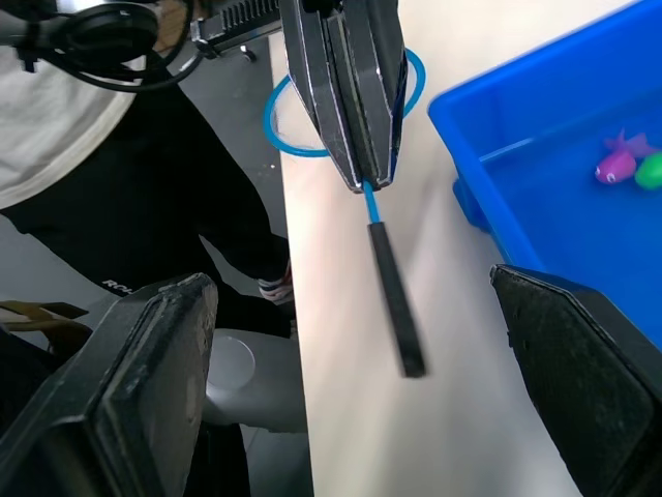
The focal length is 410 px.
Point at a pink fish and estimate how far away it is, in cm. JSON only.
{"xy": [617, 168], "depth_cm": 22.5}
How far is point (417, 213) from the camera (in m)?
0.28
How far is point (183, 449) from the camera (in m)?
0.07
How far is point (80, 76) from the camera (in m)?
0.27
